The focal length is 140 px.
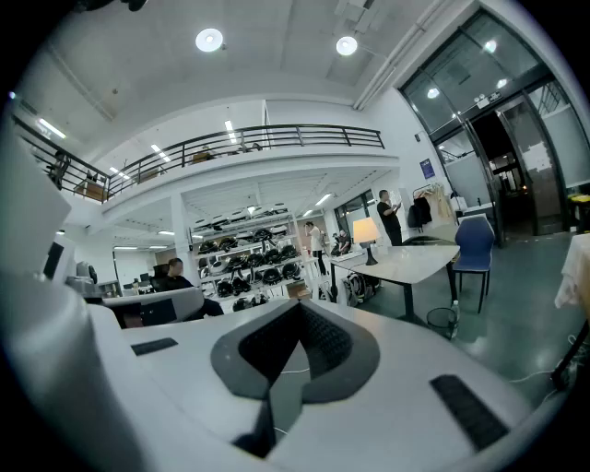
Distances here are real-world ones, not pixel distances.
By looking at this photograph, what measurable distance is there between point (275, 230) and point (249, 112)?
465.3 centimetres

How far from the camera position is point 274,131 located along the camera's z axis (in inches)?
108.56

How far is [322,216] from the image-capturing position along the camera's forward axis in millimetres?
7111

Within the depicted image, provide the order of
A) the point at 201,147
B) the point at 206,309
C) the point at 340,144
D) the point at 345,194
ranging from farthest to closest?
the point at 345,194 → the point at 340,144 → the point at 201,147 → the point at 206,309

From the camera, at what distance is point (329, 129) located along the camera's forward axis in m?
3.077

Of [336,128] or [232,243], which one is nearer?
[232,243]

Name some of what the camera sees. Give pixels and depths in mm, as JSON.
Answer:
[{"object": "lamp", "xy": [366, 233], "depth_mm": 957}]

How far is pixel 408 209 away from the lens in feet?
10.299

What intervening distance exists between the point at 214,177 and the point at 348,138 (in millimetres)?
3332

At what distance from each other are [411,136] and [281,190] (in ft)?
12.809

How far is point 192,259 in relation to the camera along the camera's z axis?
2083 mm

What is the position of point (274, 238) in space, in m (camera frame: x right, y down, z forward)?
(-0.453, 0.122, 2.469)

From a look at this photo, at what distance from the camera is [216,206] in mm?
3786

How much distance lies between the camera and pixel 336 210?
6.648 metres

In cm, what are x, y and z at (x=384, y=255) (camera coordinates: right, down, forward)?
(77.0, 22.0, 113.4)

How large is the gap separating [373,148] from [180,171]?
14.096 ft

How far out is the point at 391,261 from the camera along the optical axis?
3.047 feet

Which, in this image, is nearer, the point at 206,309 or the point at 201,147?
the point at 206,309
